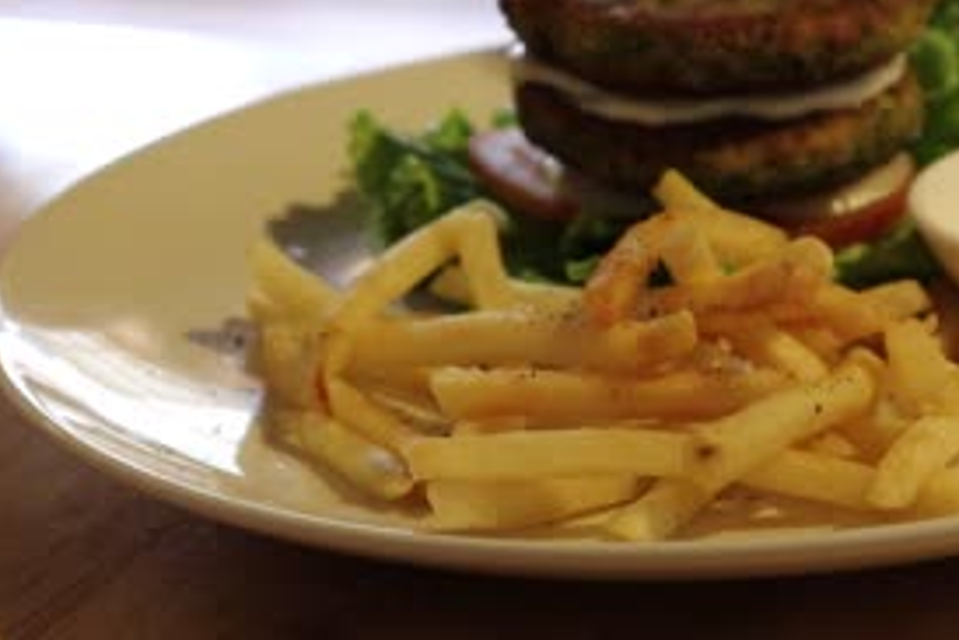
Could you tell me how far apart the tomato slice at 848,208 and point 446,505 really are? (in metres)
Looks like 0.15 metres.
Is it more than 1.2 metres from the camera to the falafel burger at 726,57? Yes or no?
no
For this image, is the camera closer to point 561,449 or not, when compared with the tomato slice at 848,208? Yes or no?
yes
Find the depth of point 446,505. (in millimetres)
The camera is 517 millimetres from point 446,505.
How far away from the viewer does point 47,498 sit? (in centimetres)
Approximately 57 centimetres.
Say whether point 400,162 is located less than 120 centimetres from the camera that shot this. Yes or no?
yes
